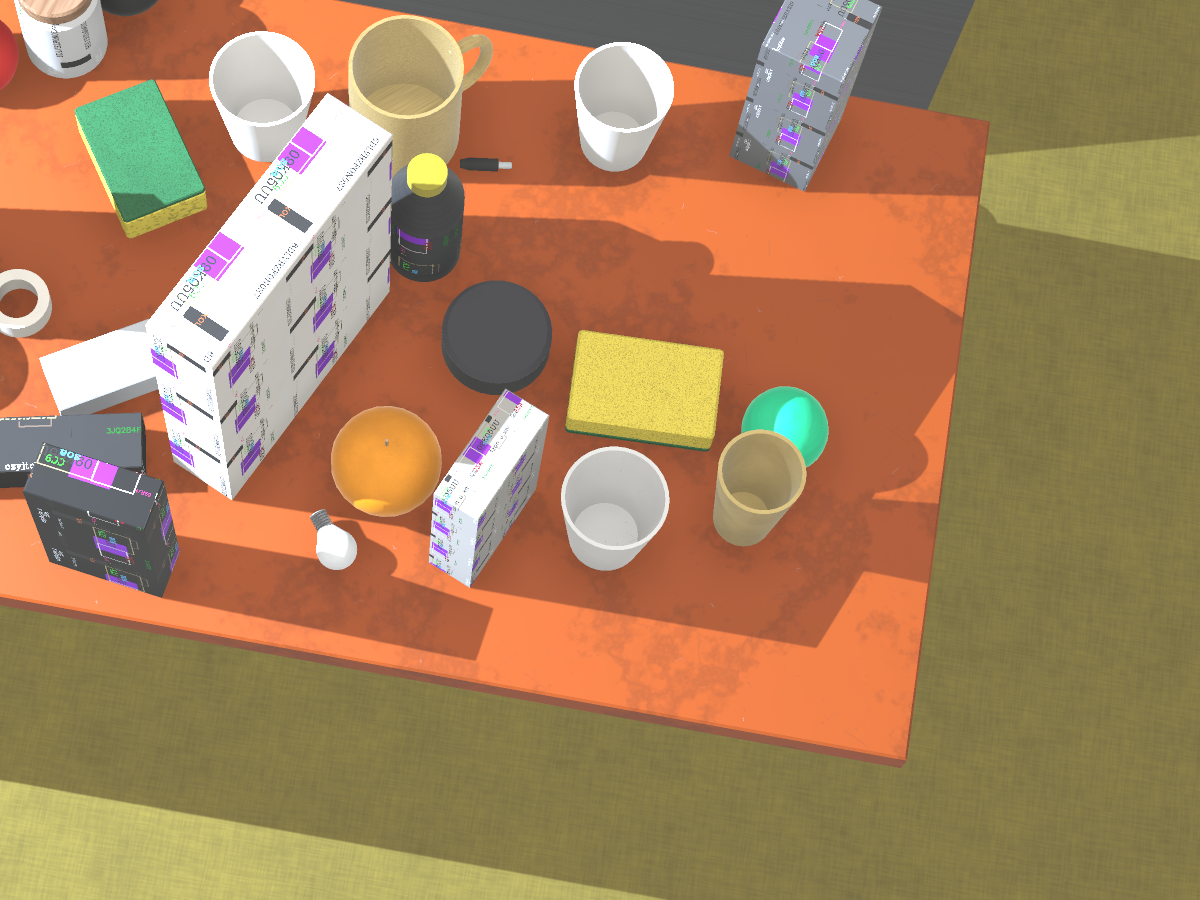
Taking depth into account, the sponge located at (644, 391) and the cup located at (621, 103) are 0.8ft apart.
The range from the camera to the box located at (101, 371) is 6.9ft.
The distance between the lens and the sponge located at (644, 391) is 6.9ft.
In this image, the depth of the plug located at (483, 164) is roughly 7.2ft.
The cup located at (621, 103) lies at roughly 7.3ft from the camera.
